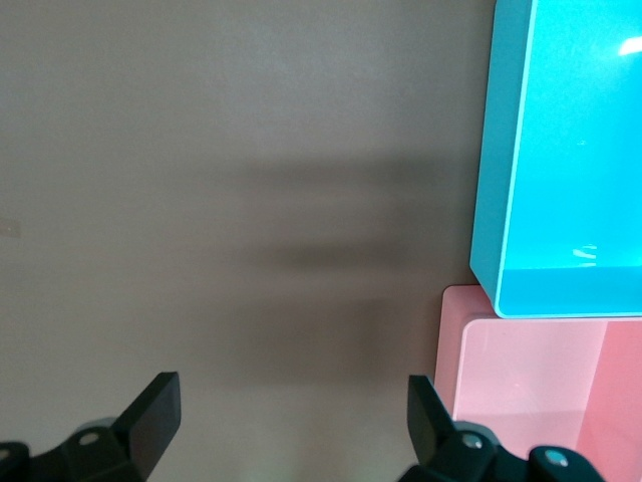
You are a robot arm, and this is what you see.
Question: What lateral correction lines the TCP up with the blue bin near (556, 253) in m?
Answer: 0.299 m right

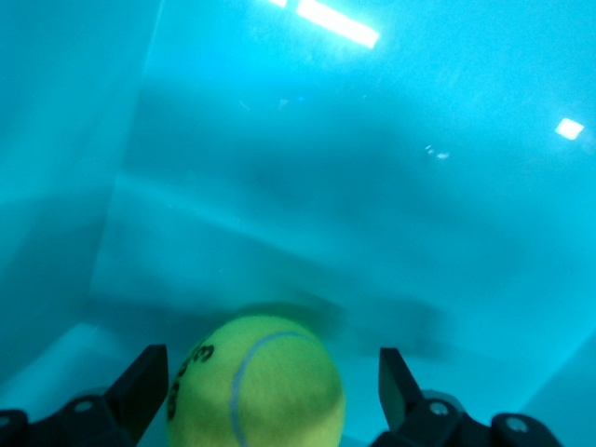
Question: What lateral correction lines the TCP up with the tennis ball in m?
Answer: 0.004 m left

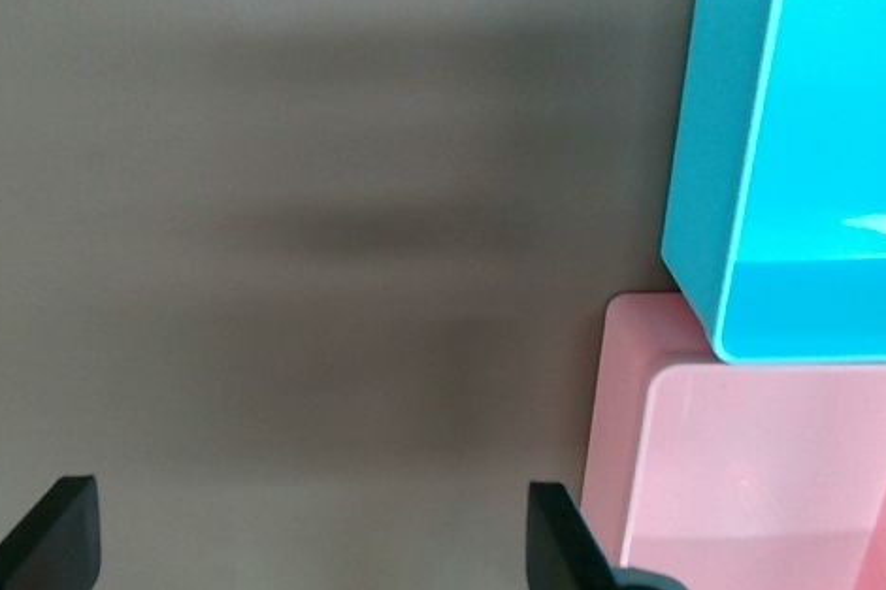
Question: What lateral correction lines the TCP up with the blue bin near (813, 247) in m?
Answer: 0.291 m right

